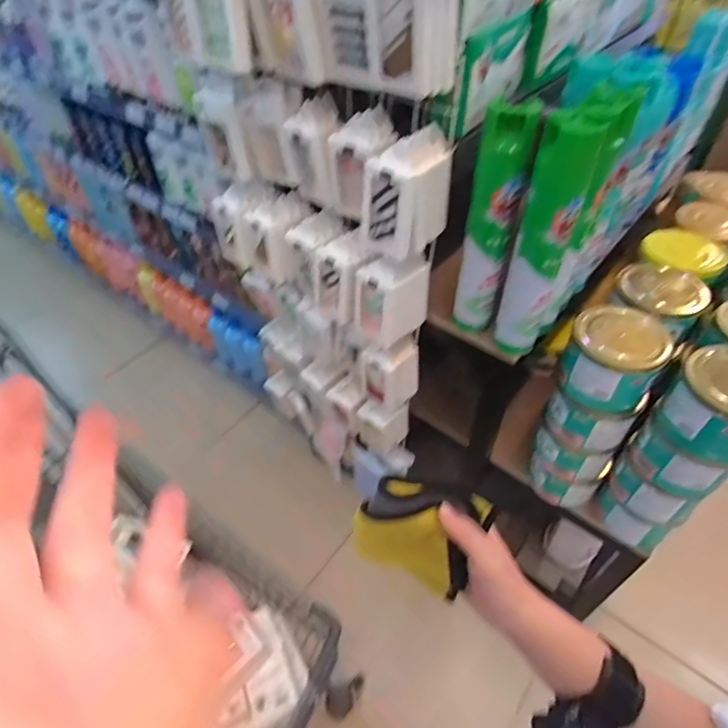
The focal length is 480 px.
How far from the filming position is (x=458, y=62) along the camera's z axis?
0.56 m

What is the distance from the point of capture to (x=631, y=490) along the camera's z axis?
819mm

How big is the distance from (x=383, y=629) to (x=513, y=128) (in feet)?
3.75

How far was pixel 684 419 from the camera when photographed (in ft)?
2.27

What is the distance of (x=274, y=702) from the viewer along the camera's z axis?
730 millimetres

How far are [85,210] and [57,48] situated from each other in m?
0.71

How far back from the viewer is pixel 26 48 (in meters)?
1.42

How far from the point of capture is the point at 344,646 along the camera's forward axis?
117.8 centimetres

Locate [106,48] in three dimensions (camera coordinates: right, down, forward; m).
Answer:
(-0.636, -0.779, 1.179)

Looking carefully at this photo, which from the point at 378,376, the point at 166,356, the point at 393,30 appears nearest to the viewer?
the point at 393,30

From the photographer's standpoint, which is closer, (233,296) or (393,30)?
(393,30)

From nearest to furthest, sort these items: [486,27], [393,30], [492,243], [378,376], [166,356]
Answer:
[393,30]
[486,27]
[492,243]
[378,376]
[166,356]

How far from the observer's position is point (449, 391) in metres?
1.03

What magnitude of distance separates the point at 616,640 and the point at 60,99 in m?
2.26

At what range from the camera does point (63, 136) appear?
165.4 cm

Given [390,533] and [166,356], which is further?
[166,356]

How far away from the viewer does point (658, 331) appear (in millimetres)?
732

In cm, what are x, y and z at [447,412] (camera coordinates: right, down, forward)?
(18.9, 11.0, 108.0)

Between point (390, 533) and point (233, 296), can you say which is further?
point (233, 296)

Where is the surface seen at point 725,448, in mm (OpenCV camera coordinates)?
(501, 116, 662)

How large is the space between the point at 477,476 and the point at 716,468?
62.6 cm

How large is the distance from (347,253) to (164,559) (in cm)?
64.1

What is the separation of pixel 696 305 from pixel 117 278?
6.988ft
